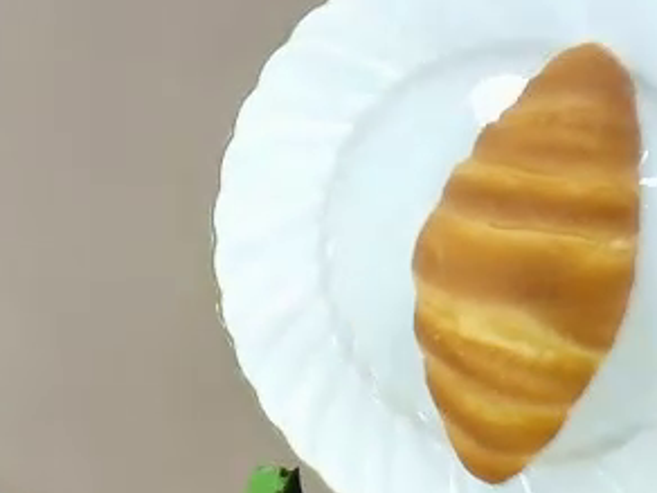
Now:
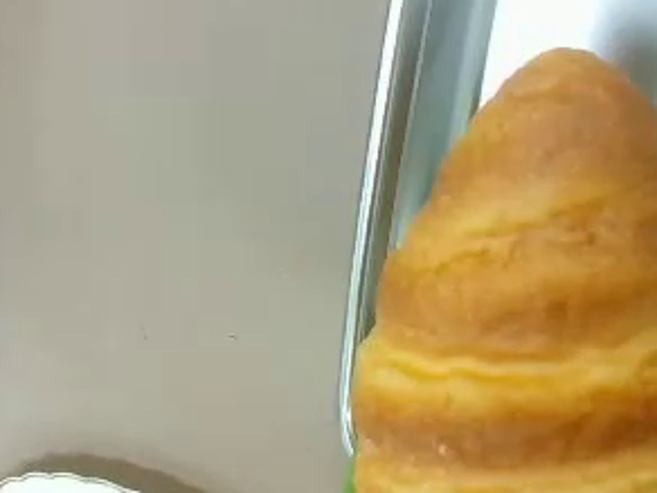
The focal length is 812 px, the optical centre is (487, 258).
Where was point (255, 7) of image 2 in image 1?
out of view
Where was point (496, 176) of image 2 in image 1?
moved
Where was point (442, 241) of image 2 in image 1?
moved
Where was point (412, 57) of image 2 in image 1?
out of view
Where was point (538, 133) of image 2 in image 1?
moved
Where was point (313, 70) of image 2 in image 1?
out of view
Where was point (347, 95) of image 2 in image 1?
out of view
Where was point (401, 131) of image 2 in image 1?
out of view
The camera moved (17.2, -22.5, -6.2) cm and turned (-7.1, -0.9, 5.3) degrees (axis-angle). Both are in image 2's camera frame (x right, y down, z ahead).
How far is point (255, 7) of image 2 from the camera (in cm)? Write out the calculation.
In image 1: out of view, so can't triangulate
Depth ≈ 23.5 cm
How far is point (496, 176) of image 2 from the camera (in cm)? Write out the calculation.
In image 1: it moved, so can't triangulate
Depth ≈ 10.6 cm
